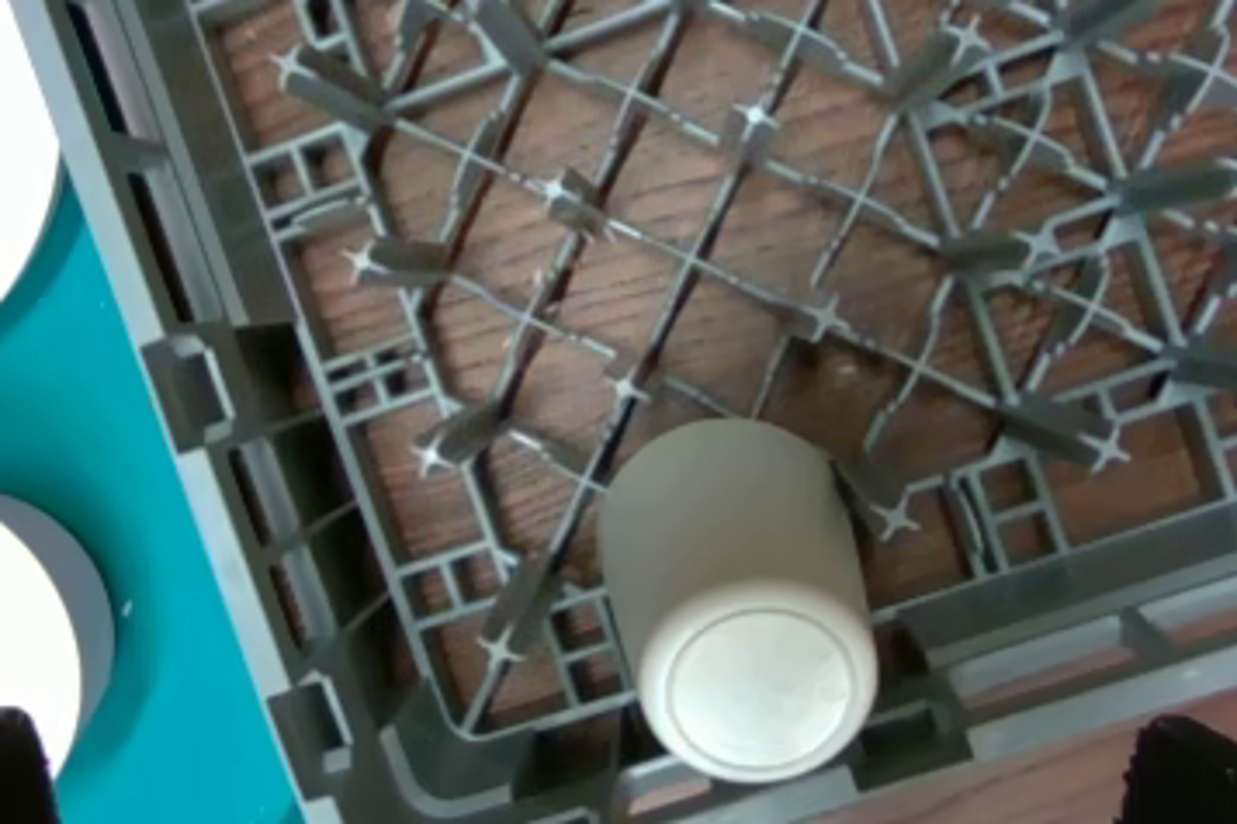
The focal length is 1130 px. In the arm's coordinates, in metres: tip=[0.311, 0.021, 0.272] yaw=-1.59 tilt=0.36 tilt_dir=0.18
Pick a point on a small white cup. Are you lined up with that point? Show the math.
Small white cup: at (739, 593)
Where the gripper would land: (648, 402)
Error right in the image ≈ 0.023 m
Error up in the image ≈ -0.030 m
Image right, in the arm's axes = (cos(yaw), sin(yaw)) = (cos(-1.59), sin(-1.59)) = (-0.019, -1.000)
Image up, in the arm's axes = (-sin(yaw), cos(yaw)) = (1.000, -0.019)
Move = error right × image right + error up × image up = 0.023 × (-0.019, -1.000) + (-0.030) × (1.000, -0.019) = (-0.030, -0.022) m
Goal = tip + move = (0.311, 0.021) + (-0.030, -0.022) = (0.281, -0.001) m
Length of the move = √((-0.030)² + (-0.022)²) = 0.037 m
Lined up (within 0.02 m)? 0.037 ≥ 0.02, so no
